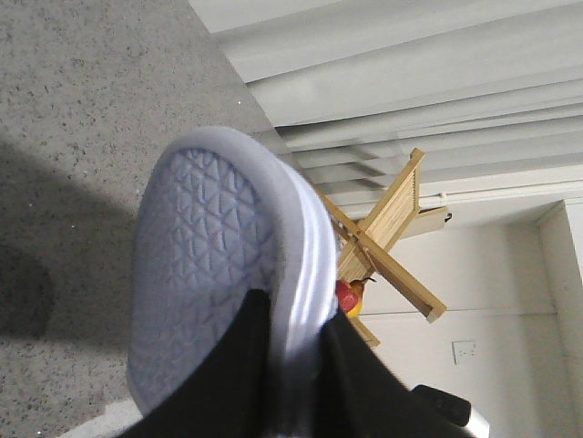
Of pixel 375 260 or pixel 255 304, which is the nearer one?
pixel 255 304

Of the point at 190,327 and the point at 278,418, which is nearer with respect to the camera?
the point at 278,418

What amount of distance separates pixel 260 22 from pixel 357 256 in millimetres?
548

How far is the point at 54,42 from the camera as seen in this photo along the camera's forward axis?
304mm

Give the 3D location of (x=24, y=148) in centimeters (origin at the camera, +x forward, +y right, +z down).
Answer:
(27.0, -16.0, -3.1)

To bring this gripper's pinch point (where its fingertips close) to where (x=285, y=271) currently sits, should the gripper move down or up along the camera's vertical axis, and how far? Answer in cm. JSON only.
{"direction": "up", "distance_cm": 1.8}

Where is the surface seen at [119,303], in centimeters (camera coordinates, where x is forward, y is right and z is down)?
(34.4, -13.1, 7.8)

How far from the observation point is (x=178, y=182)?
0.148m

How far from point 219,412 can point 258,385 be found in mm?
16

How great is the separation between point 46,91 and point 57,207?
75 millimetres

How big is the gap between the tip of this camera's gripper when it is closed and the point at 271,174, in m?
0.040

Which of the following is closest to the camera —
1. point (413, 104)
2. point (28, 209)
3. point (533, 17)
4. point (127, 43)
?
point (28, 209)

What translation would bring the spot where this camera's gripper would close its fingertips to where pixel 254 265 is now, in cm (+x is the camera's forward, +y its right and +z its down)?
(0.4, -1.0, -1.6)

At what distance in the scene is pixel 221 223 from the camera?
5.12 inches

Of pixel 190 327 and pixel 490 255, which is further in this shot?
pixel 490 255

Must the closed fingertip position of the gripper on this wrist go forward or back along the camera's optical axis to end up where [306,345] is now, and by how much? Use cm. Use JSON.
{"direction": "back", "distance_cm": 2.5}

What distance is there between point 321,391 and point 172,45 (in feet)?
1.481

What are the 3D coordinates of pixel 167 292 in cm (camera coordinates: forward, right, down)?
(14.6, -4.0, 3.0)

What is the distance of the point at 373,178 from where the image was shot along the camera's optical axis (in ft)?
3.953

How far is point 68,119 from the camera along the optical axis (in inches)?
12.24

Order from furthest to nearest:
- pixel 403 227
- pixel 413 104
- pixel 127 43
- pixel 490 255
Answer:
pixel 490 255, pixel 403 227, pixel 413 104, pixel 127 43

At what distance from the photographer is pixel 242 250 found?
12.4 centimetres

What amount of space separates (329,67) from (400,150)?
39.9 centimetres

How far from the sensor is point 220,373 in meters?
0.077

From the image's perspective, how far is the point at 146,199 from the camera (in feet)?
0.549

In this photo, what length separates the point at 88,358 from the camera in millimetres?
305

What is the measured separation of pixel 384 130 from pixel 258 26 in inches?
16.27
